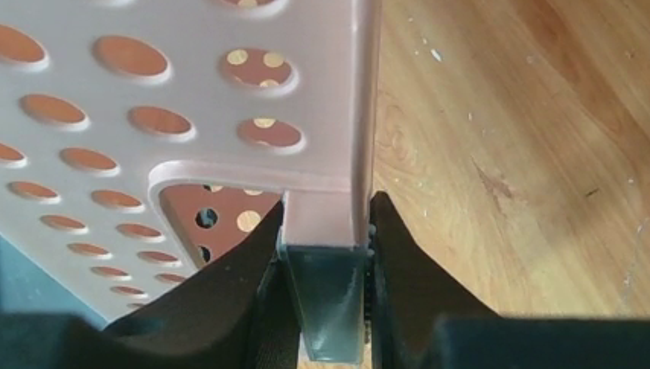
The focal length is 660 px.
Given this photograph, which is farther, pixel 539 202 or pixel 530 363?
pixel 539 202

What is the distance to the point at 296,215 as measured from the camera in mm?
111

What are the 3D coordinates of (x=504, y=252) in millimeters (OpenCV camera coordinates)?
(82, 30, 297)

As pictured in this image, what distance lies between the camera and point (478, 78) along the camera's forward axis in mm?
304

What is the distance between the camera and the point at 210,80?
86 mm

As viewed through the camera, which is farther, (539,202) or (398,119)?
(398,119)

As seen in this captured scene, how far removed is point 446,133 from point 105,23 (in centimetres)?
25.7

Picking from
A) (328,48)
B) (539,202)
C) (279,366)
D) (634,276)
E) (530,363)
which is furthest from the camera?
(539,202)

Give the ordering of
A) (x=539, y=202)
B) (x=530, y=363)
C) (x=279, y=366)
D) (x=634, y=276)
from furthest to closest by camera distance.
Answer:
(x=539, y=202)
(x=634, y=276)
(x=279, y=366)
(x=530, y=363)

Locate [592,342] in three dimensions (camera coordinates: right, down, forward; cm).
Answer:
(1.4, 0.8, 3.3)

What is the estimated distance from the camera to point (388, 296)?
0.289ft

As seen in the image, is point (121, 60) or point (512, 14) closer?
point (121, 60)

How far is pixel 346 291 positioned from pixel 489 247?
0.199 meters

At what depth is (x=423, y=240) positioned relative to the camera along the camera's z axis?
333 mm

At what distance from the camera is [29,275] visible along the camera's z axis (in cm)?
75.7

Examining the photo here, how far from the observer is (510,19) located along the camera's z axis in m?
0.291

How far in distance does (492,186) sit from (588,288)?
0.201 feet

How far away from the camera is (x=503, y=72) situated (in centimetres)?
29.4

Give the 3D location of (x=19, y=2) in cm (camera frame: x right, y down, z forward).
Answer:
(-3.5, -2.1, 7.6)

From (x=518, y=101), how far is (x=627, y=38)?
55mm

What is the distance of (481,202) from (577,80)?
0.072 m

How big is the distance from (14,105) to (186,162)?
2.7cm

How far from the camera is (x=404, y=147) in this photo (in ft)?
1.118
